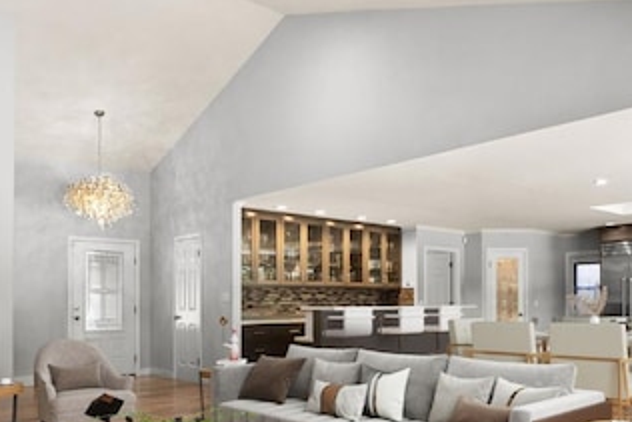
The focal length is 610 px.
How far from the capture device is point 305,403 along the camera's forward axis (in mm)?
4512

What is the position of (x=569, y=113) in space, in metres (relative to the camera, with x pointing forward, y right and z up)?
(4.39, 1.82, 0.69)

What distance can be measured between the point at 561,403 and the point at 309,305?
6.96 metres

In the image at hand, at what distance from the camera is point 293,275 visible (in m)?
9.32

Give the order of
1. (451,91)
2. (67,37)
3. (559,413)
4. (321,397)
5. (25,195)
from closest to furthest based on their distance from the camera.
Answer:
(559,413) → (321,397) → (451,91) → (67,37) → (25,195)

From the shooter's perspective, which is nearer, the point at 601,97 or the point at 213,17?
the point at 601,97

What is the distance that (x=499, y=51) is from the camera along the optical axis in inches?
195

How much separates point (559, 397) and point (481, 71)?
289cm

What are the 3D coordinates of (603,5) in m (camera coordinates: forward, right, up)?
(4.32, 1.99, 1.40)

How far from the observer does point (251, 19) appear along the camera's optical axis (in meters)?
7.02

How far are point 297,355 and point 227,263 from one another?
10.7 ft

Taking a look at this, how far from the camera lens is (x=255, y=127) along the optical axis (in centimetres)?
781

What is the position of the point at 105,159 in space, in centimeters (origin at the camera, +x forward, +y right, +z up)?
(936, -302, 70)

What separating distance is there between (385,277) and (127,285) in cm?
411

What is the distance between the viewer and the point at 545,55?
4593 millimetres

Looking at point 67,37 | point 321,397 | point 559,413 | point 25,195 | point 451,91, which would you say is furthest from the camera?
point 25,195

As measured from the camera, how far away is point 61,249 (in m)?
9.10

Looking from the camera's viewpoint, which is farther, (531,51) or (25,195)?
(25,195)

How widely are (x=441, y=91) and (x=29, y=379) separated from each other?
684 cm

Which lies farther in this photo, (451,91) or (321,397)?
(451,91)

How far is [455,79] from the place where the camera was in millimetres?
5299

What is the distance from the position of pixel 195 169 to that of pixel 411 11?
4.22m

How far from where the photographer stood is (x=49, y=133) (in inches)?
334
